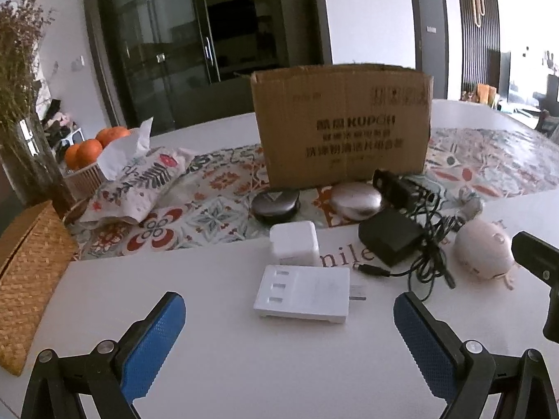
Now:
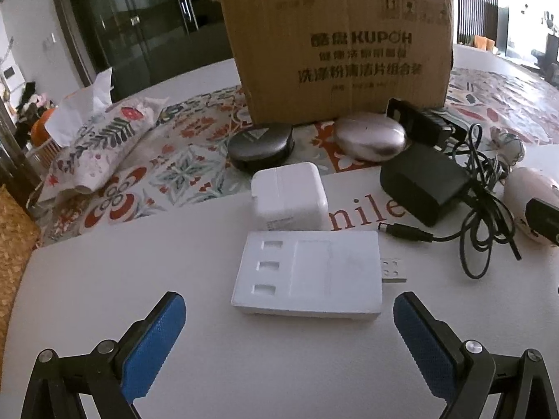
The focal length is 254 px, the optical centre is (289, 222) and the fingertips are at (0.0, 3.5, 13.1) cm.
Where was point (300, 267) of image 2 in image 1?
[298, 287]
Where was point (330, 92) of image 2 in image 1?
[330, 164]
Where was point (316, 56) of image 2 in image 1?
[320, 137]
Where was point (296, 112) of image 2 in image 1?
[303, 178]
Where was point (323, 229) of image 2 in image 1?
[315, 265]
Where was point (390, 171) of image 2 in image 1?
[364, 228]
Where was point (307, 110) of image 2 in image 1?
[312, 177]
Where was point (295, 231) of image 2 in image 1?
[297, 265]
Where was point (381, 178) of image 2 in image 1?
[359, 233]
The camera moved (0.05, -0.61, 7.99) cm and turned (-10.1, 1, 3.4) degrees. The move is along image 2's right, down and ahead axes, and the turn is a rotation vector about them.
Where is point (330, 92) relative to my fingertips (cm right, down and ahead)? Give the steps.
In image 1: (330, 164)
Lens distortion: too large to triangulate
Depth by eye ≈ 22.0 cm
Right of the camera ≈ 4.0 cm
Down from the camera ≈ -12.5 cm
Offset = (right, down, depth) - fingertips = (4.0, -12.5, 22.0) - (0.0, 3.5, 13.1) = (4.0, -16.0, 8.9) cm
Between the fingers? no
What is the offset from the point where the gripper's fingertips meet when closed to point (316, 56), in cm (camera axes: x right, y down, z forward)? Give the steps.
In image 1: (320, 137)
Lens distortion: too large to triangulate
Depth by eye ≈ 18.8 cm
Right of the camera ≈ 2.4 cm
Down from the camera ≈ -14.6 cm
Offset = (right, down, depth) - fingertips = (2.4, -14.6, 18.8) - (0.0, 3.5, 13.1) = (2.4, -18.1, 5.7) cm
Between the fingers? no
